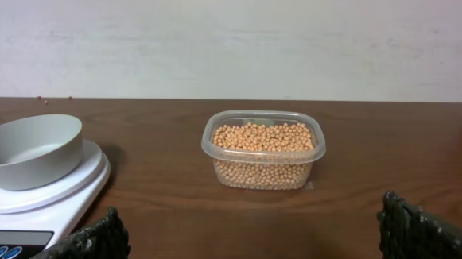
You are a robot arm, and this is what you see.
Question: What distance separates the white scale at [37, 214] from the camera, in cm? No need to be exact.
Answer: Its depth is about 29 cm.

Question: Can you see if the bowl at [37, 142] is left of the fingertips? (yes/no)
Answer: yes

Question: How far does the white scale sit to either side of the jaws, in cm? No need to be exact.
Answer: 23 cm left or so.

Question: What advance is still needed to bring the fingertips level with the bowl at [37, 142], in cm? No need to be exact.
Answer: 25 cm.

